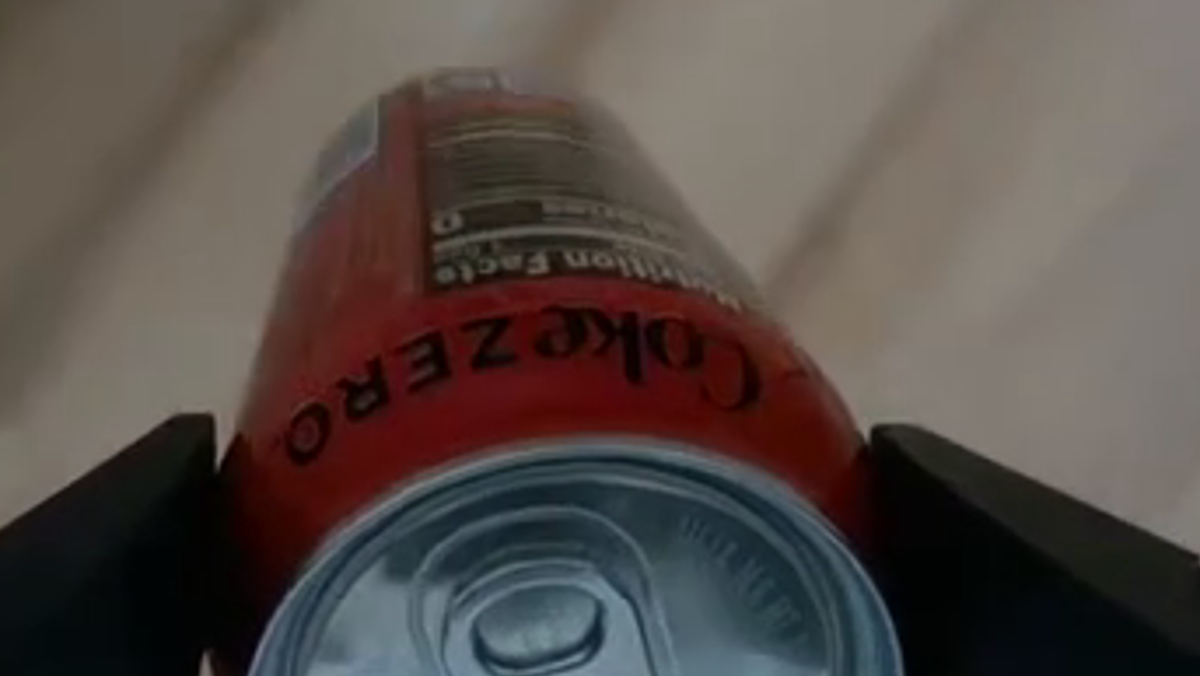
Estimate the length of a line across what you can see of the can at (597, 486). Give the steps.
Physical span ≈ 5.1 cm
Opposite edges: (225, 486), (862, 486)
Span in pixels = 862 - 225 = 637 px
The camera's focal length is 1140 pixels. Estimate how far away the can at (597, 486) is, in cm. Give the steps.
Distance from the camera = focal length × physical span / span in pixels = 1140 × 5.1 / 637 = 9.1 cm
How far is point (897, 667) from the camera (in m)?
0.086
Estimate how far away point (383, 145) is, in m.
0.140
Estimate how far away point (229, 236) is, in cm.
27.9
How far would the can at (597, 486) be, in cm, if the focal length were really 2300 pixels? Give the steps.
Distance from the camera = focal length × physical span / span in pixels = 2300 × 5.1 / 637 = 18.4 cm
